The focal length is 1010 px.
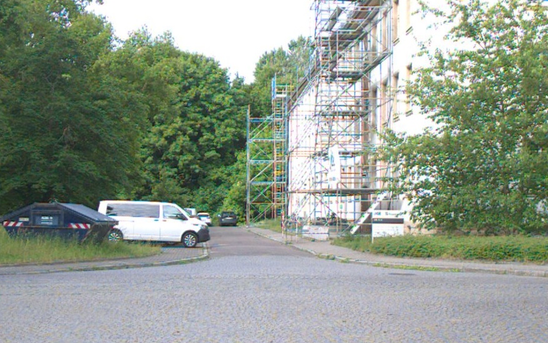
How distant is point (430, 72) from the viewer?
36.2 metres

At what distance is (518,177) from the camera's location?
3328cm

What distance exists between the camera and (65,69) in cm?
6086

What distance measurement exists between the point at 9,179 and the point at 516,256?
130ft

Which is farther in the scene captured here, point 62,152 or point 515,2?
point 62,152

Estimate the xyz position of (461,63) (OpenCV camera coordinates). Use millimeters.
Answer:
(7387, -4058, 40127)

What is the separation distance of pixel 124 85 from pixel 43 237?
41.8m

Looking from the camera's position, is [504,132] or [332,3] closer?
[504,132]

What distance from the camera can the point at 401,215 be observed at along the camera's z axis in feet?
131

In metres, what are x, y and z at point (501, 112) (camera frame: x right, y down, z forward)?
(7.82, -1.93, 34.98)

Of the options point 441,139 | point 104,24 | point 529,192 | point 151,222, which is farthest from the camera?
point 104,24

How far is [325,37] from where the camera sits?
182ft

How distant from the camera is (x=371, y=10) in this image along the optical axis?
54.6 metres

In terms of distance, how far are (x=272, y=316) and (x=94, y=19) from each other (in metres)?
59.1

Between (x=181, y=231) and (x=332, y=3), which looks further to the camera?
(x=332, y=3)

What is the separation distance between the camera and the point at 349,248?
40.6 metres

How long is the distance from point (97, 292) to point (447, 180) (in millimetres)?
19088

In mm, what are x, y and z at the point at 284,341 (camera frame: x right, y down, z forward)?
(115, 1906, 11881)

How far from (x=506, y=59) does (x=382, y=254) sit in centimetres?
760

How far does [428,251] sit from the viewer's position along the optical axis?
32623 mm

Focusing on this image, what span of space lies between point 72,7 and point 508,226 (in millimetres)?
49839

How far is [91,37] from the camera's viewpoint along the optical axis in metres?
71.2

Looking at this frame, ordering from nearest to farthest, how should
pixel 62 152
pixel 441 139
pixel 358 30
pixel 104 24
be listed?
pixel 441 139 < pixel 358 30 < pixel 62 152 < pixel 104 24
